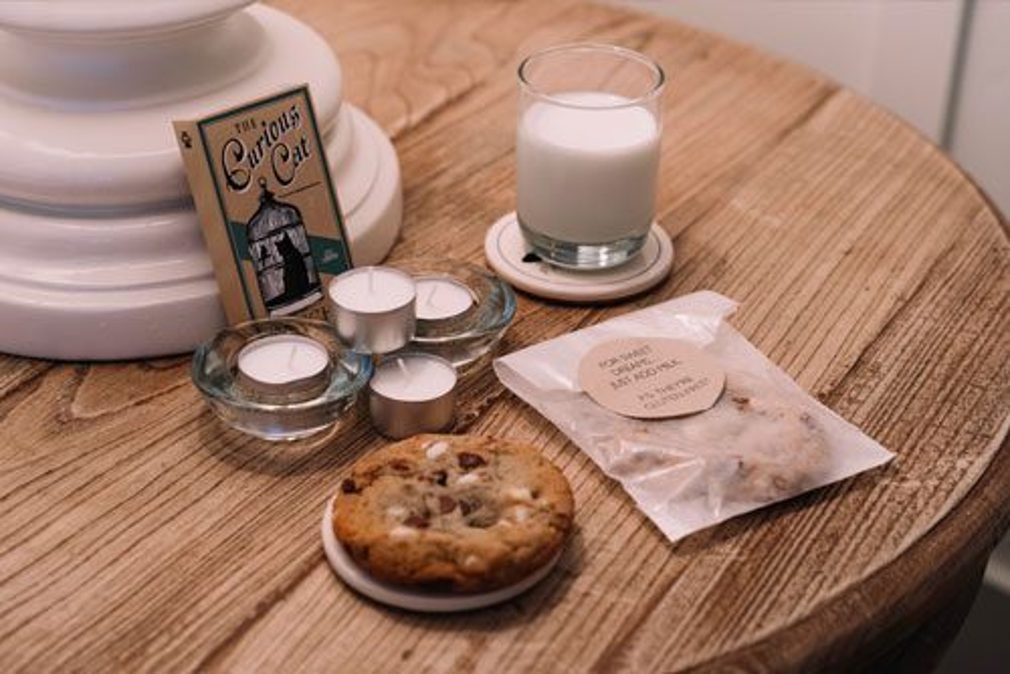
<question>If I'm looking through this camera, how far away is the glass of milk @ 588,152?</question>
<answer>~38.6 in</answer>
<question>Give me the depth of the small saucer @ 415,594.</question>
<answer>~32.0 in</answer>
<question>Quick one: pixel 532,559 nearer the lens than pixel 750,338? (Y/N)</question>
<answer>Y</answer>
